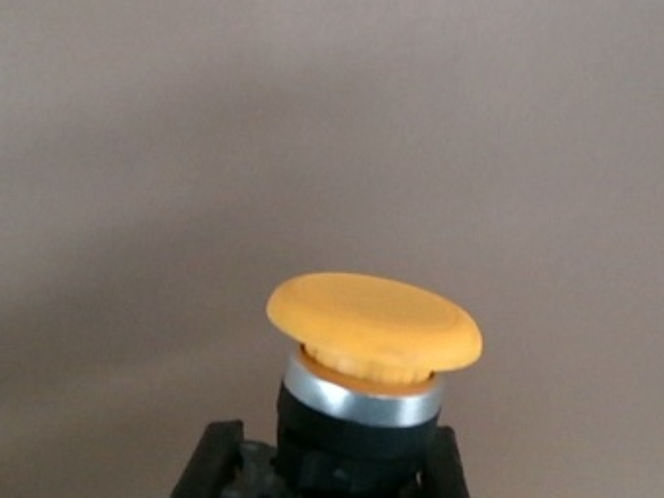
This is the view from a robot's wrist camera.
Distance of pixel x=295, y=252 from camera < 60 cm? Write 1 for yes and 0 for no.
1
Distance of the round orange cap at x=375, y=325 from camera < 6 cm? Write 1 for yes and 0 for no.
0
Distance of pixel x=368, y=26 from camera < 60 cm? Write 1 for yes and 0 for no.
1
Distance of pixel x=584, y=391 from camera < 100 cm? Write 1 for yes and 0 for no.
1
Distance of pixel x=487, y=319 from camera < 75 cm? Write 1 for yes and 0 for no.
1
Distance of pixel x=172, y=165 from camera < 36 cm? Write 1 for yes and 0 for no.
0
